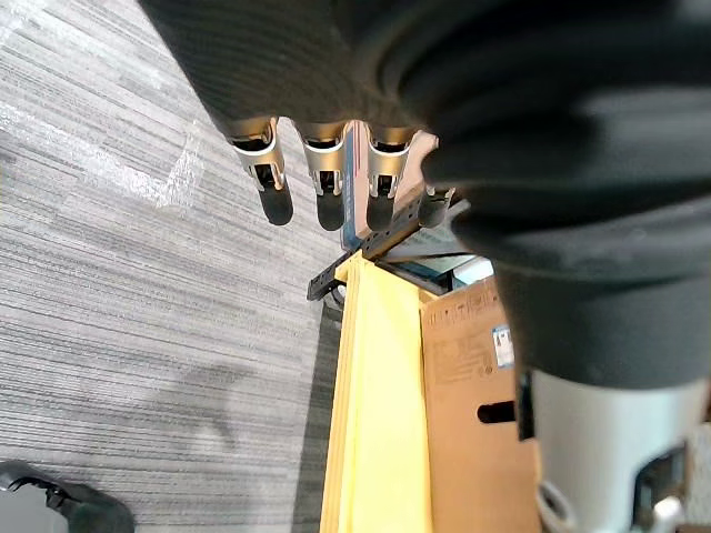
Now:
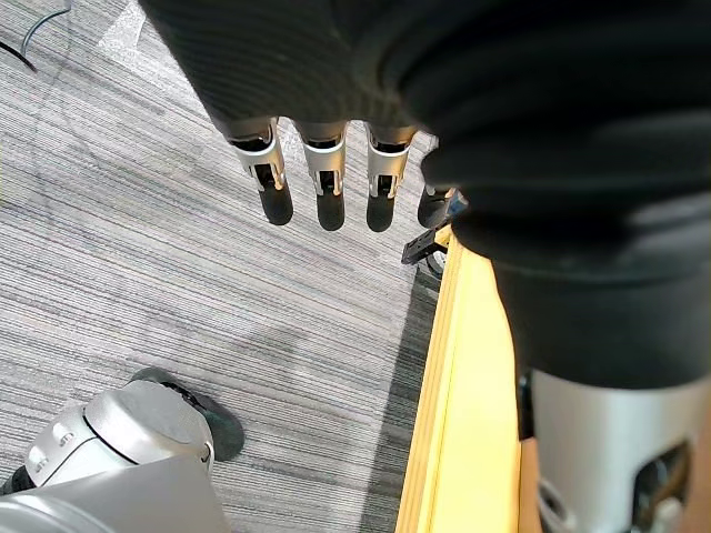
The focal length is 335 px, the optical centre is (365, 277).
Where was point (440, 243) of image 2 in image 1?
[340, 279]
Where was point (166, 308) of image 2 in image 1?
[21, 386]
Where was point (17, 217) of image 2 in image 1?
out of view
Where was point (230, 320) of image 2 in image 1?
[107, 389]
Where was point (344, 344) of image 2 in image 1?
[251, 394]
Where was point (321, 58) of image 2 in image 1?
on the gripper
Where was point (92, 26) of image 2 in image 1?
out of view
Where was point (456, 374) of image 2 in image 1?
[362, 409]
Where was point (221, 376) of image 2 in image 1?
[100, 457]
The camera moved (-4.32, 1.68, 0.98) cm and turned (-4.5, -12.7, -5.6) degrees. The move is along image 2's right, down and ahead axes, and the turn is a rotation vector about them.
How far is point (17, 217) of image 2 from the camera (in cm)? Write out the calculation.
In image 1: out of view, so can't triangulate
Depth by eye ≈ 47.5 cm
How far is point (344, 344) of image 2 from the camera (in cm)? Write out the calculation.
In image 1: (251, 394)
Lens distortion: small
Corrected for the turn = (251, 394) rotated by (4.5, 12.7, 5.6) degrees = (322, 353)
Disparity in x = 322 − 344 = -22 px
Pixels from centre = 322 − 365 = -43 px
Depth = (focal length × move right − pixels from centre × move ahead) ÷ disparity = (335 × (-4.32) − (-43) × 0.98) ÷ (-22) = (-1447.2 − (-42.14)) ÷ (-22) = -1405.06 ÷ (-22) = 63.9 cm
